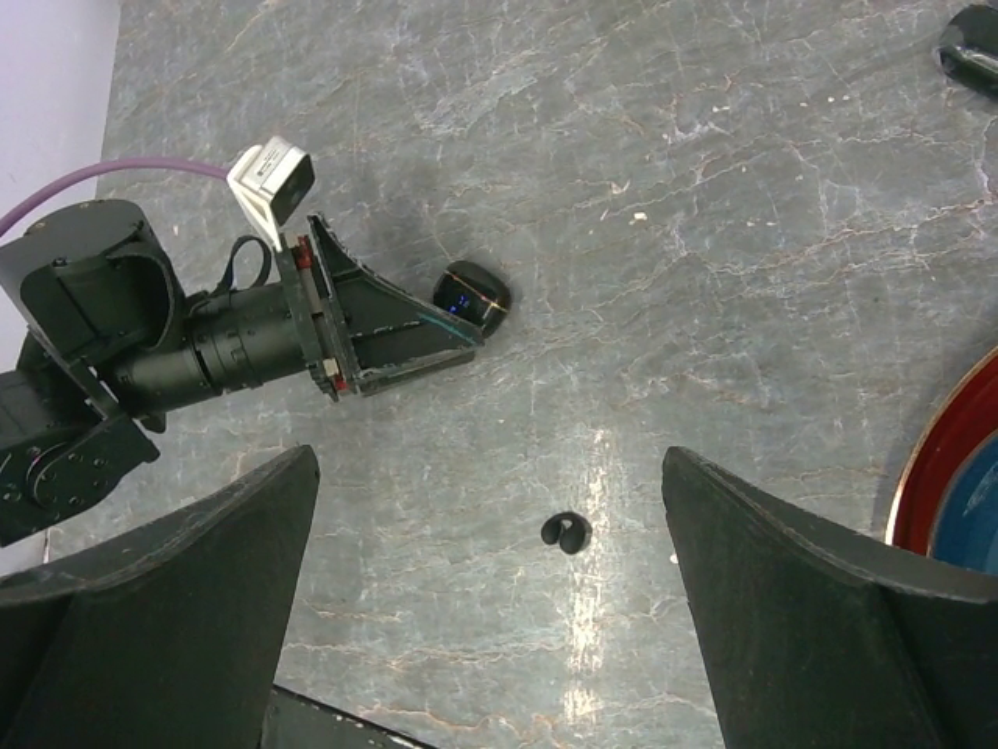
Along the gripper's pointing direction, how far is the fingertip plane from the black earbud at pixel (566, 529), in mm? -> 86 millimetres
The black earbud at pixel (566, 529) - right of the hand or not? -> Yes
